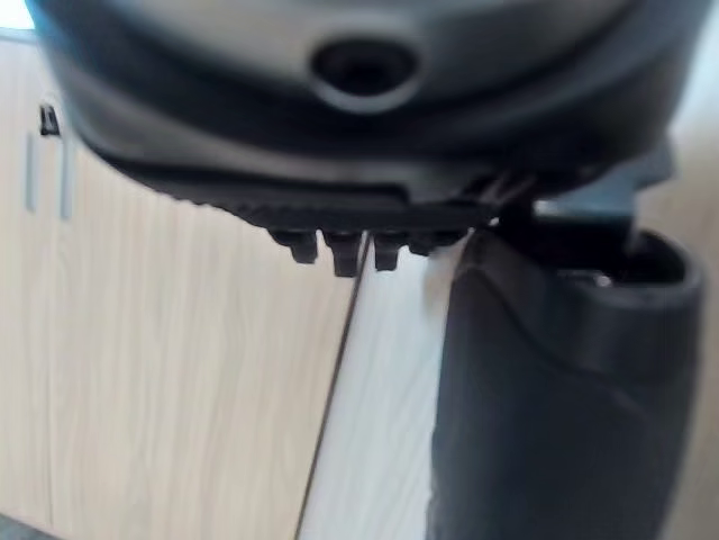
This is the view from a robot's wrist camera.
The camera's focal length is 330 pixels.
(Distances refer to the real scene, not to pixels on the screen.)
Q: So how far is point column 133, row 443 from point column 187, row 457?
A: 8.6 centimeters
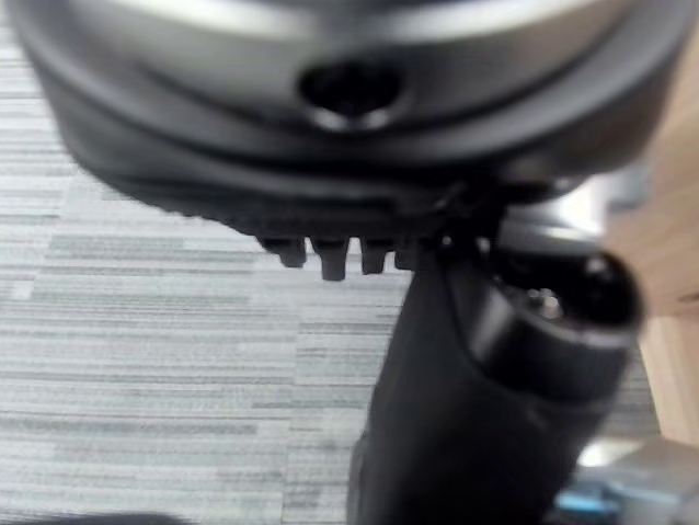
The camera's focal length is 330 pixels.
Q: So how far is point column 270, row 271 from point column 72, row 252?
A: 35.7 centimeters
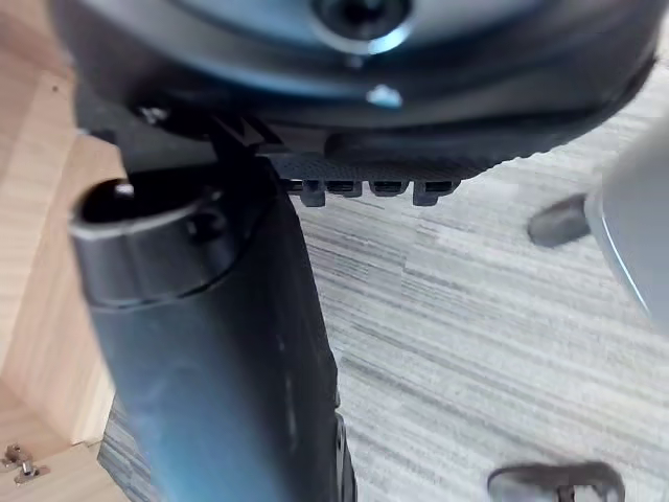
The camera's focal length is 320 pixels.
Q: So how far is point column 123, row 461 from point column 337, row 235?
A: 73.9 centimeters
